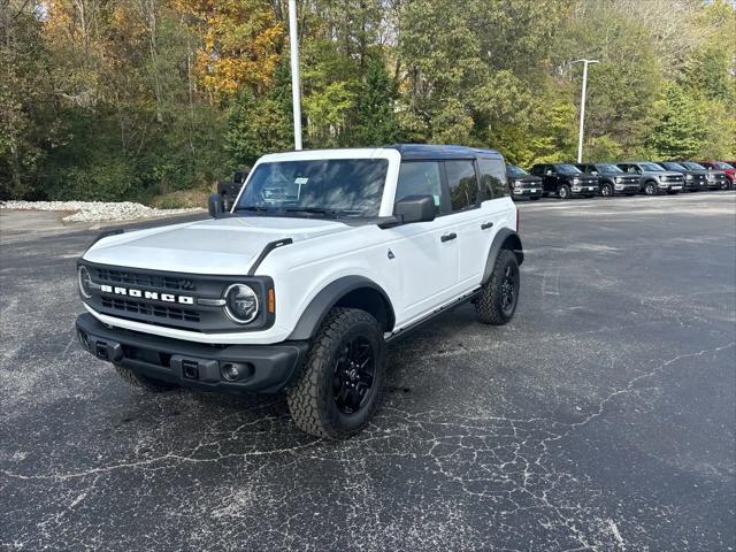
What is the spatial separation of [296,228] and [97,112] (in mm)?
28565

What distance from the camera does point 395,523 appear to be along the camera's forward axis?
276 cm

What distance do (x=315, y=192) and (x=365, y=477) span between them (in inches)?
87.1

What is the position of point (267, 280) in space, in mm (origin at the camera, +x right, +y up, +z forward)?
(-535, -21, 2936)

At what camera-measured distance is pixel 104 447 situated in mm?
3543

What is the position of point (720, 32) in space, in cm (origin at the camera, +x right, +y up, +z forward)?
(3744, 2583, 5859)

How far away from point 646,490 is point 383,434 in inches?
62.0

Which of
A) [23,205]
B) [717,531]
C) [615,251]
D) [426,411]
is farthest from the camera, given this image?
[23,205]

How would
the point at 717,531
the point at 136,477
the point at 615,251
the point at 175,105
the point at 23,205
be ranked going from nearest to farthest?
the point at 717,531, the point at 136,477, the point at 615,251, the point at 23,205, the point at 175,105

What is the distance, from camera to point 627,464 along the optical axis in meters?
3.30

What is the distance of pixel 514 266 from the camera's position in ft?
20.0

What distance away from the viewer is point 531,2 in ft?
96.8

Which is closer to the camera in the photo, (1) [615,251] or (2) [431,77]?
(1) [615,251]

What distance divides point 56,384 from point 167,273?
2239mm

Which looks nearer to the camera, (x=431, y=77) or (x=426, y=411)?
(x=426, y=411)

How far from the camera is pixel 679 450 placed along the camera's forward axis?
3.45 m

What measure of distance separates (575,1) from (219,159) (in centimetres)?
3410

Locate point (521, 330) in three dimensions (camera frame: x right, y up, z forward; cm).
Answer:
(166, -59, 596)

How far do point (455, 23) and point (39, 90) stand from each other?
62.7 ft

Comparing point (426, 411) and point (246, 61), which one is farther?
point (246, 61)

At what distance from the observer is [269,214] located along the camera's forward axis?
4.40 metres

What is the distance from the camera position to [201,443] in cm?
360

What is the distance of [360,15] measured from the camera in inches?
1128
